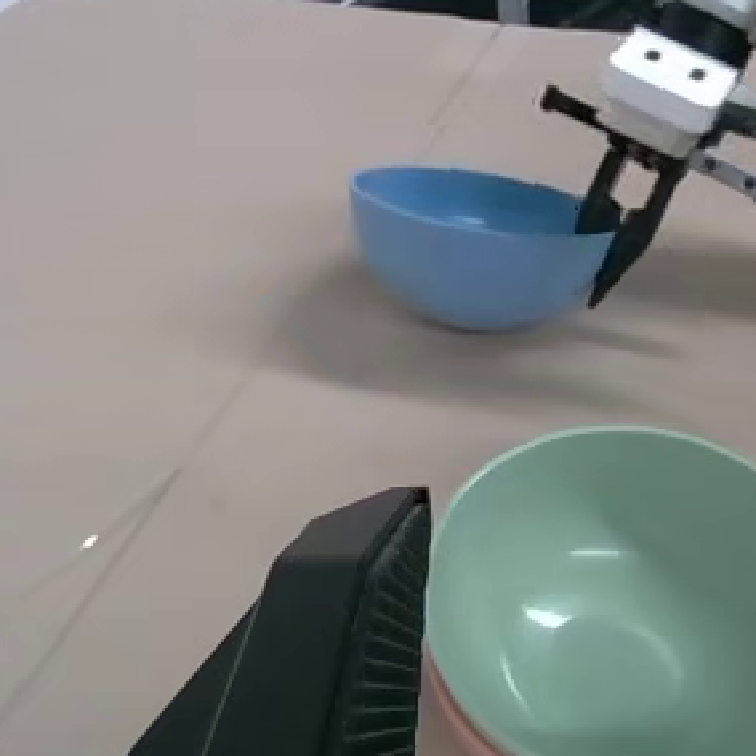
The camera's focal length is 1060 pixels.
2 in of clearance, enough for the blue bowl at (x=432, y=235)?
No
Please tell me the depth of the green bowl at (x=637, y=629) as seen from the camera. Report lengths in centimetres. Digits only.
38.2
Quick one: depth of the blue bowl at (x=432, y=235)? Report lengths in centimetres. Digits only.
46.5
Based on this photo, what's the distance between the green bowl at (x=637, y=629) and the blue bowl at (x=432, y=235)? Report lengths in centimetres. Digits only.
19.7
